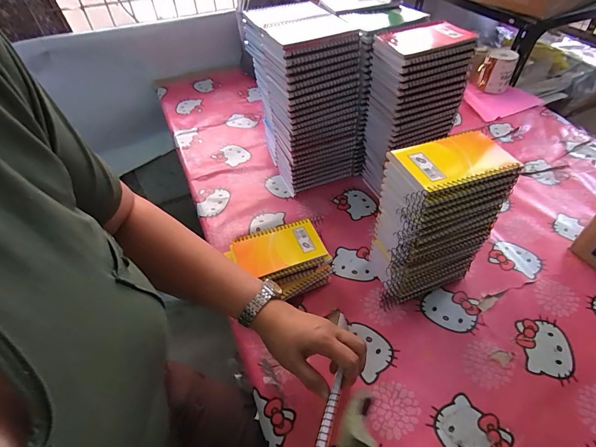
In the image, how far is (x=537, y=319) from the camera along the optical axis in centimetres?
48.6

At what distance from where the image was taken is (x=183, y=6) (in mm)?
955

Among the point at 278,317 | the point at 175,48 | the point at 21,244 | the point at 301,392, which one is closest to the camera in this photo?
the point at 21,244

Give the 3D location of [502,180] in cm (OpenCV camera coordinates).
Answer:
(23.9, -5.0, 38.6)

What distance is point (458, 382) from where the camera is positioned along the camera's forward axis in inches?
17.27

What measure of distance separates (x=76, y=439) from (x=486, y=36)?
1.78 metres

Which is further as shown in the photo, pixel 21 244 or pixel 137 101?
pixel 137 101

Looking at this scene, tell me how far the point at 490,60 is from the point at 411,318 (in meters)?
0.78

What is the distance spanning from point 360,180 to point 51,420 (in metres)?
0.63

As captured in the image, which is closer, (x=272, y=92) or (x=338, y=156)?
(x=272, y=92)

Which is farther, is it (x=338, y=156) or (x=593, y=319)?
(x=338, y=156)

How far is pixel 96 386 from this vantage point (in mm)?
215

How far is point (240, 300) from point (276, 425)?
16.1 centimetres

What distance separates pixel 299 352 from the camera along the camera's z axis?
376mm

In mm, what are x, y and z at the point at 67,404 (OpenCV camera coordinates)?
(-126, 99, 196)

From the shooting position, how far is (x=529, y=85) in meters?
1.06

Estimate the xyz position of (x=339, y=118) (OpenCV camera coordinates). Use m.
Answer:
(0.076, -0.186, 0.604)

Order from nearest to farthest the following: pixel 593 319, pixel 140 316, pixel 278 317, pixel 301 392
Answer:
pixel 140 316 < pixel 278 317 < pixel 301 392 < pixel 593 319

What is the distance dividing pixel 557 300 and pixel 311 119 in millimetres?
483

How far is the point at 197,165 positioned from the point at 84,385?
0.61 metres

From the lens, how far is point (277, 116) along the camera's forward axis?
0.61 m

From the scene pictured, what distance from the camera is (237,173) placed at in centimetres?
74.6

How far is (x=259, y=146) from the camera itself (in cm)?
81.3
